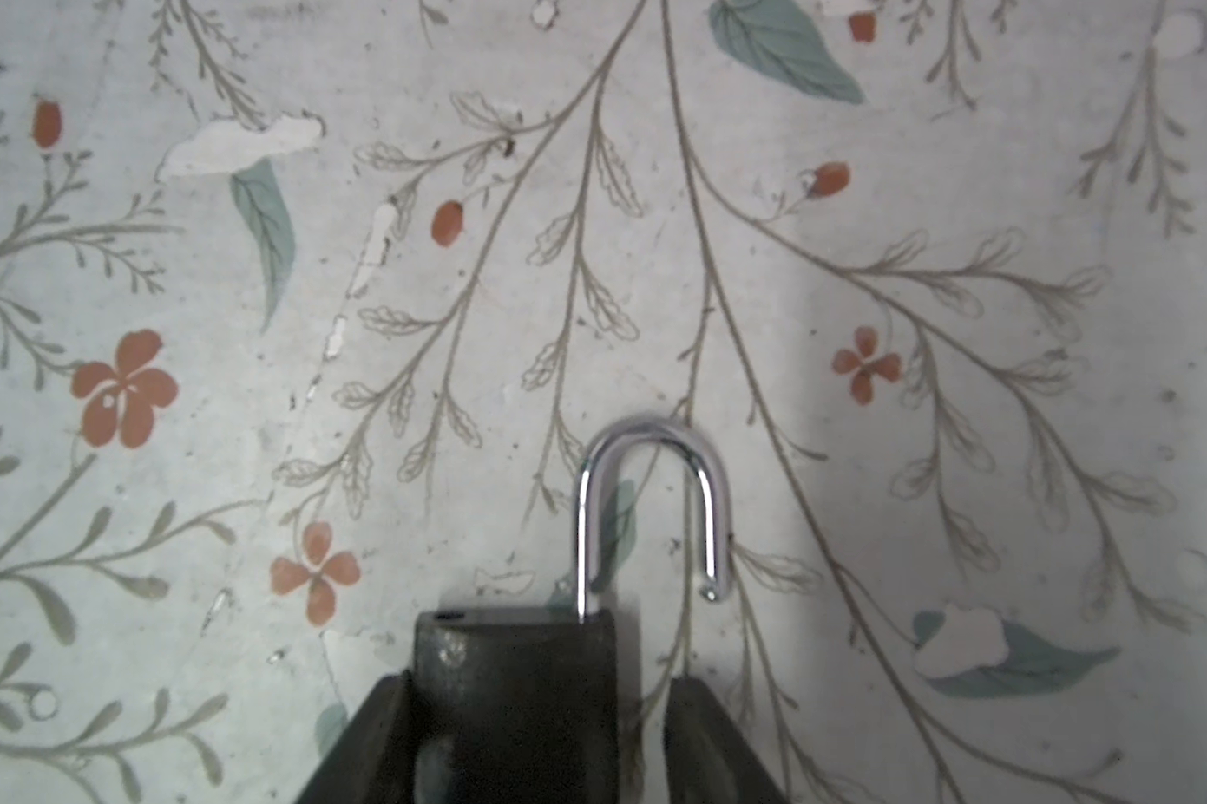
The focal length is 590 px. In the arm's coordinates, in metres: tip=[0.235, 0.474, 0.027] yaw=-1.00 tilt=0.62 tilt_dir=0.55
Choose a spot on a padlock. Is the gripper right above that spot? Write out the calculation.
Padlock: pixel (511, 670)
Where the gripper would land: (536, 710)
Error right in the picture ≈ -0.004 m
Error up in the picture ≈ 0.009 m
Picture right, in the arm's axes = (cos(yaw), sin(yaw)) = (cos(-1.00), sin(-1.00)) = (0.540, -0.841)
Picture up, in the arm's axes = (-sin(yaw), cos(yaw)) = (0.841, 0.540)
Move = error right × picture right + error up × picture up = -0.004 × (0.540, -0.841) + 0.009 × (0.841, 0.540) = (0.005, 0.008) m
Target = tip + move = (0.235, 0.474) + (0.005, 0.008) = (0.240, 0.482) m
Distance to move = √(0.005² + 0.008²) = 0.009 m
Lined up (within 0.02 m)? 0.009 < 0.02, so yes
